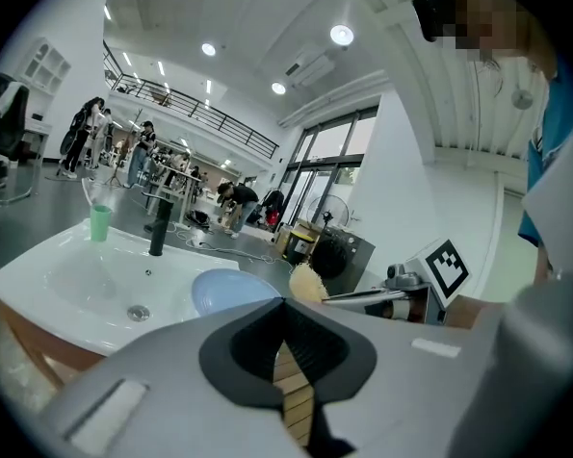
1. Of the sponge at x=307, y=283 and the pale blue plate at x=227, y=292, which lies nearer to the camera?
The sponge.
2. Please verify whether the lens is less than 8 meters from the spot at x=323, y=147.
Yes.
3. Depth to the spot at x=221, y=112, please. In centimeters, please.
390 centimeters.
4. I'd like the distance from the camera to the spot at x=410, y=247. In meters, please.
1.59 meters.
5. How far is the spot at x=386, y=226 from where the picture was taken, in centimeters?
194 centimeters.
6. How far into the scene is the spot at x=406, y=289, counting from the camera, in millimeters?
136 millimeters.
